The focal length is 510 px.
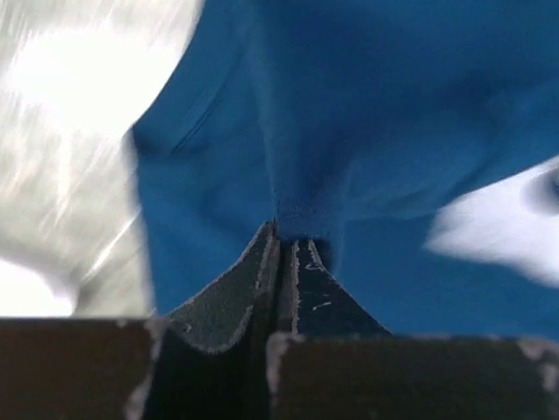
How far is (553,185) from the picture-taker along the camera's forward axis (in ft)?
0.938

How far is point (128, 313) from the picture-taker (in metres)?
0.325

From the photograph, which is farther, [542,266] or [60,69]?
[542,266]

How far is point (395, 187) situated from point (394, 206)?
0.78 inches

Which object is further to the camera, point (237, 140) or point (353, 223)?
point (353, 223)

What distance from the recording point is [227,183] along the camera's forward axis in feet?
0.929

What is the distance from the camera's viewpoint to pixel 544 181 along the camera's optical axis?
0.935 ft

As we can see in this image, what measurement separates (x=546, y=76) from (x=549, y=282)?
136mm

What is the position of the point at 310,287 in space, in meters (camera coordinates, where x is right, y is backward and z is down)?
(0.006, -0.097, 0.014)

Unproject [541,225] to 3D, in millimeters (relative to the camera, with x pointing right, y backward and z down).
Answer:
(158, -298, 9)

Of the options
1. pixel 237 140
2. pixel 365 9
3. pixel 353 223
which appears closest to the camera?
pixel 365 9

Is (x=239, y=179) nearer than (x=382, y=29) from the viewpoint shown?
No

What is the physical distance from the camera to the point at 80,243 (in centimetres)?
30.3

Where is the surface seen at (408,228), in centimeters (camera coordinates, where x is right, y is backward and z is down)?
(7.6, -29.8, 1.1)

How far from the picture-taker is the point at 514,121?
25.5 cm

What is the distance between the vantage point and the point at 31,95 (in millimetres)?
265

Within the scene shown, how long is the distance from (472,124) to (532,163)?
4.9 cm

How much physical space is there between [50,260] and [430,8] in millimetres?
253

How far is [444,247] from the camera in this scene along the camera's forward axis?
30.4cm

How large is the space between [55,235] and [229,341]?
26.1 centimetres

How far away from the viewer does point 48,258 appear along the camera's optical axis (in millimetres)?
307

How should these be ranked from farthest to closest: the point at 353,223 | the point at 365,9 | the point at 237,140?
the point at 353,223 > the point at 237,140 > the point at 365,9

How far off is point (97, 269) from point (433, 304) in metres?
0.208
